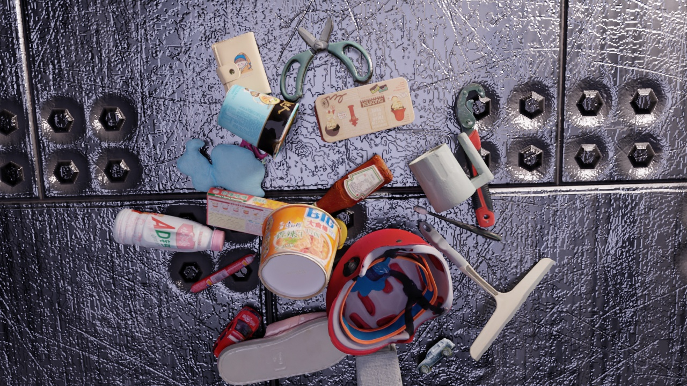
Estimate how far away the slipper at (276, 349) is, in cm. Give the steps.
Opposite edges: (220, 377), (328, 329)
Actual size parallel to the image plane ~ 22.9 cm
Size in pixels = sqrt((328 - 220)**2 + (377 - 329)**2) = 118 px
Focal length ~ 490 px
Depth = focal length * actual size / size in pixels = 490 * 22.9 / 118 = 95.1 cm
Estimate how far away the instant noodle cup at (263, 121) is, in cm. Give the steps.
Opposite edges: (223, 101), (288, 131)
Actual size parallel to the image plane ~ 12.7 cm
Size in pixels = sqrt((288 - 223)**2 + (131 - 101)**2) = 72 px
Depth = focal length * actual size / size in pixels = 490 * 12.7 / 72 = 86.4 cm
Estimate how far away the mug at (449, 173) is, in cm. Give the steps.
Opposite edges: (423, 190), (480, 154)
Actual size parallel to the image plane ~ 12.3 cm
Size in pixels = sqrt((480 - 423)**2 + (190 - 154)**2) = 67 px
Depth = focal length * actual size / size in pixels = 490 * 12.3 / 67 = 90.0 cm
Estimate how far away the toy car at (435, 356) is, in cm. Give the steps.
Opposite edges: (418, 370), (452, 341)
Actual size parallel to the image plane ~ 8.7 cm
Size in pixels = sqrt((452 - 418)**2 + (370 - 341)**2) = 45 px
Depth = focal length * actual size / size in pixels = 490 * 8.7 / 45 = 94.7 cm
